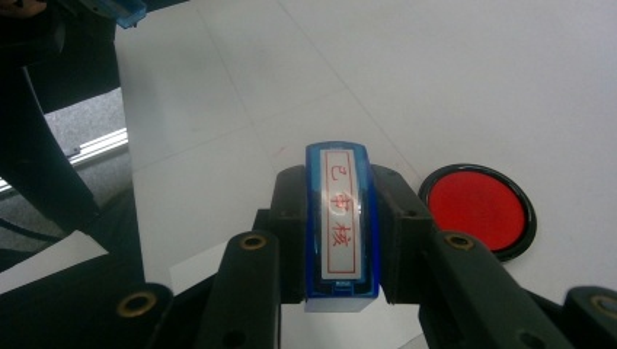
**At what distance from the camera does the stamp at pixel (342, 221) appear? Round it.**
about 9 centimeters

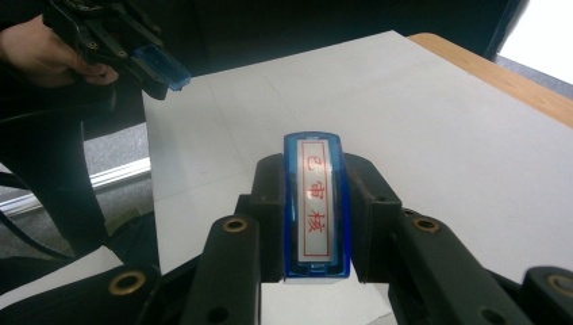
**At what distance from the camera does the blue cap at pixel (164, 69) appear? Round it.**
about 27 centimeters

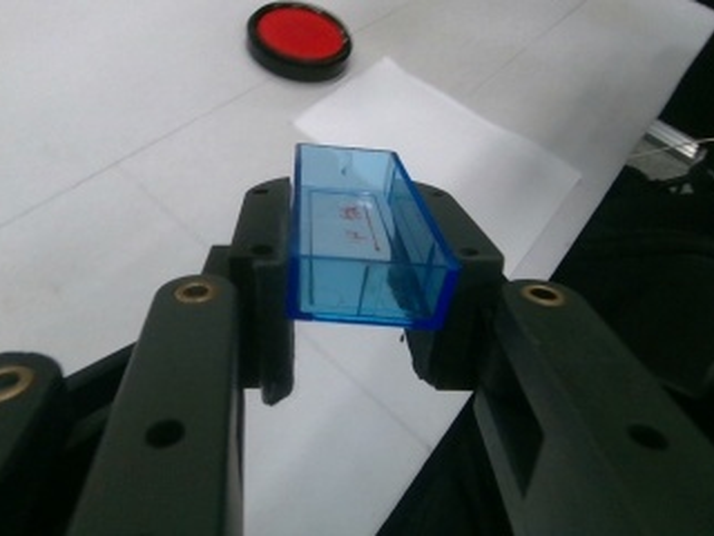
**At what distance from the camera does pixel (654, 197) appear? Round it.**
about 37 centimeters

